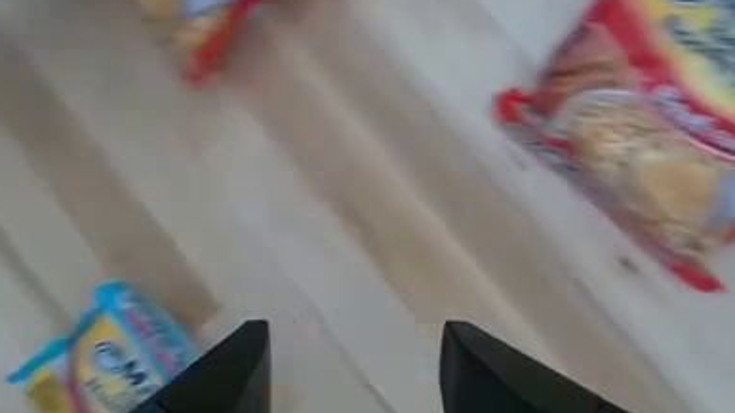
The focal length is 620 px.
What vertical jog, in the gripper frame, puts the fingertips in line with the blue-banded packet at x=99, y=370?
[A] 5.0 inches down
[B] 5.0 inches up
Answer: A
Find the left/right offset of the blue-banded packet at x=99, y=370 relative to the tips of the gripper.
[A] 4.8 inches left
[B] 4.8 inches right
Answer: A
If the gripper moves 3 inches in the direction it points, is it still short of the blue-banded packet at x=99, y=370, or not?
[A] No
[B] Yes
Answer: B
